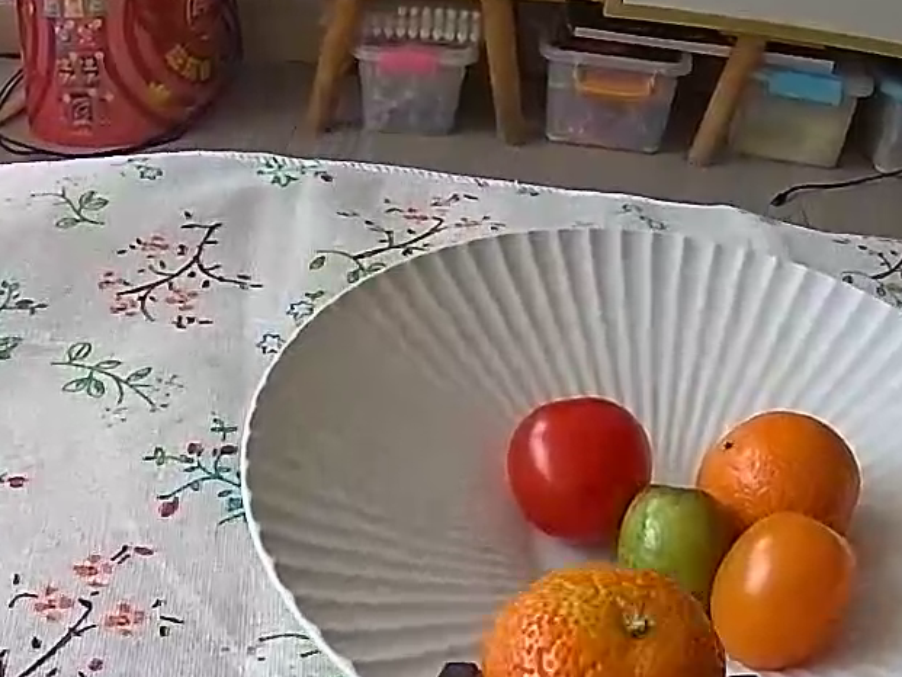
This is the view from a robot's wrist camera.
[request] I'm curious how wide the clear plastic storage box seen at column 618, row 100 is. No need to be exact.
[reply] approx. 142 millimetres
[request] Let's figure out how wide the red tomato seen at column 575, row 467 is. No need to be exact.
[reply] approx. 35 millimetres
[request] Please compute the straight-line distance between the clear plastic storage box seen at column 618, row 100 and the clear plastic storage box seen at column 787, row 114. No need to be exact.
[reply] approx. 204 millimetres
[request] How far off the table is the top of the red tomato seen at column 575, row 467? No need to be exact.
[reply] approx. 35 millimetres
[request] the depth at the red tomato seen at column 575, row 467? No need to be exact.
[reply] approx. 265 millimetres
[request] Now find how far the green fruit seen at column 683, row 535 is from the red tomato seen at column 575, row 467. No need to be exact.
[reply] approx. 33 millimetres
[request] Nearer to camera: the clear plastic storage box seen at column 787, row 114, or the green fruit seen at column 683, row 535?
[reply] the green fruit
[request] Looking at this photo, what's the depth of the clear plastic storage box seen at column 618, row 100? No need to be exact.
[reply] approx. 1203 millimetres
